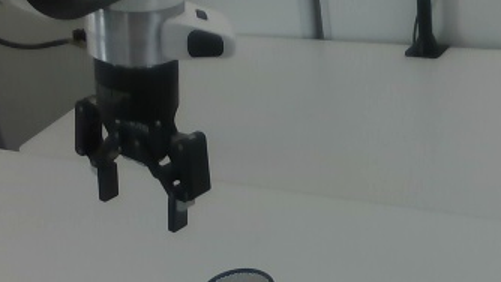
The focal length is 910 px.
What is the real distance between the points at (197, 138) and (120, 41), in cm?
11.1
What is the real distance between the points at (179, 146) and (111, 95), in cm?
7.4
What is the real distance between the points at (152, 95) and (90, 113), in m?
0.102
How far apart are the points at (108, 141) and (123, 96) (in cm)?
7.5
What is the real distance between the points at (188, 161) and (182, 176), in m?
0.019
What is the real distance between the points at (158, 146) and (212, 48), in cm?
10.5
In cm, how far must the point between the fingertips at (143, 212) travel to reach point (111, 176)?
5.0
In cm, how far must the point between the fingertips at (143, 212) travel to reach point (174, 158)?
7.5
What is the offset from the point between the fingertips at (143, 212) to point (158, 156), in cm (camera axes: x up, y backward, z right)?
5.0, 5.9, 2.4
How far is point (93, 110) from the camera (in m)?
0.875
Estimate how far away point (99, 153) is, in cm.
88.5
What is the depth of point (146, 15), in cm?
75.7
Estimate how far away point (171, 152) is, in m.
0.861
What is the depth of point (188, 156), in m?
0.817
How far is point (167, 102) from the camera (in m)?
0.817
